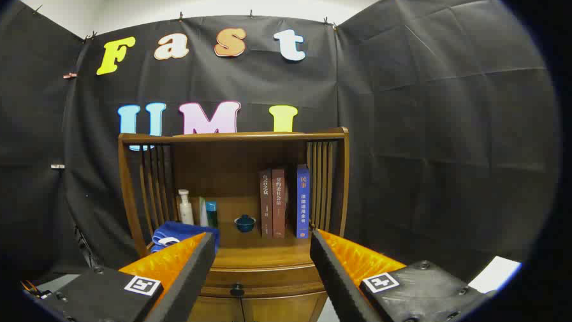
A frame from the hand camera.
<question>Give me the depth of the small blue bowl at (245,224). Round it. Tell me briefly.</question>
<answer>The depth of the small blue bowl at (245,224) is 28 in.</answer>
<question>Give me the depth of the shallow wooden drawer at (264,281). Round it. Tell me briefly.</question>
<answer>The depth of the shallow wooden drawer at (264,281) is 19 in.</answer>
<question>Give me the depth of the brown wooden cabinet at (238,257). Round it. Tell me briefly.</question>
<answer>The depth of the brown wooden cabinet at (238,257) is 21 in.</answer>
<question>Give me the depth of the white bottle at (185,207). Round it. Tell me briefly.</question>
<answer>The depth of the white bottle at (185,207) is 25 in.</answer>
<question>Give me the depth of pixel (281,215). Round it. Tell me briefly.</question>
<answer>The depth of pixel (281,215) is 26 in.</answer>
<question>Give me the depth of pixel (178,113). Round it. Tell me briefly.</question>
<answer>The depth of pixel (178,113) is 41 in.</answer>
